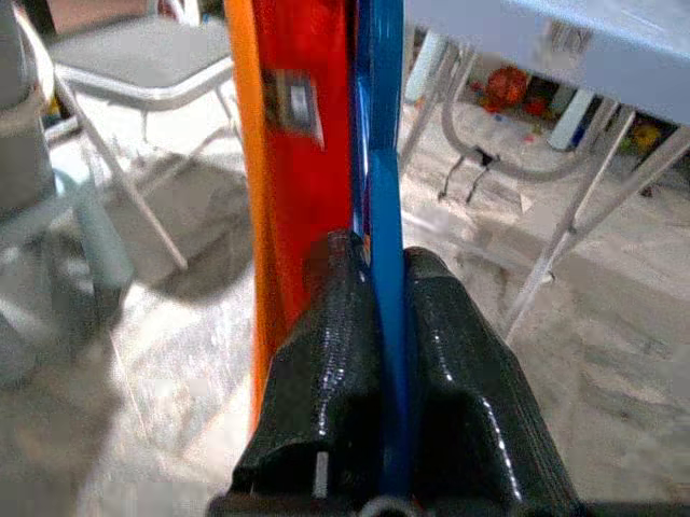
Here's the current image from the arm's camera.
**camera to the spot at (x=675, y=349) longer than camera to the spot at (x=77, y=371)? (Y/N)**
Y

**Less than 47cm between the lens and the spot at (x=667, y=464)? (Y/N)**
N

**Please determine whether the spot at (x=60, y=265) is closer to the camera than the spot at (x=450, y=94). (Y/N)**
N

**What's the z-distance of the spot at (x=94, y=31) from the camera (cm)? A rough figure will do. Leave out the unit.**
94

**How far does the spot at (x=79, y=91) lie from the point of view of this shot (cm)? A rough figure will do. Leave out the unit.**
82

